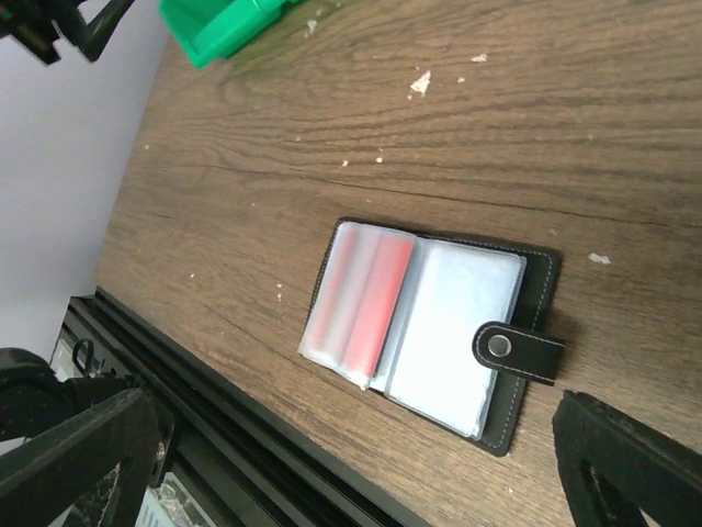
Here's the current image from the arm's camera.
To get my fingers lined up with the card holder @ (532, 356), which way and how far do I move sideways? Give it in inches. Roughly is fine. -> 3 inches right.
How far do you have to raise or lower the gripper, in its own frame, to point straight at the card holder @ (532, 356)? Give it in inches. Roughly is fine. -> 2 inches down.
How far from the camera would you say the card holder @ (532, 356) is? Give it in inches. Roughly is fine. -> 7 inches.
